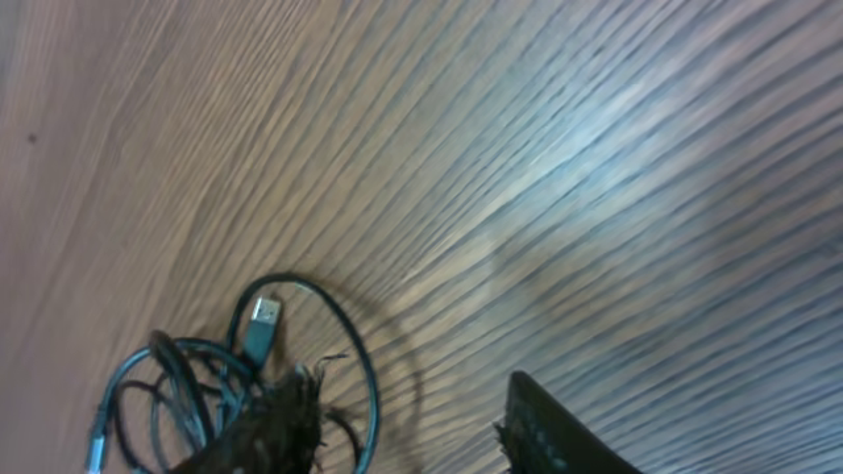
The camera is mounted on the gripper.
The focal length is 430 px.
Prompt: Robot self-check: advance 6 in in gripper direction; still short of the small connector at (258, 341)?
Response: no

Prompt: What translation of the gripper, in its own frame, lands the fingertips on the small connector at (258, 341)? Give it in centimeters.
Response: Move the gripper 9.3 cm to the left, 8.7 cm down and 12.6 cm forward.

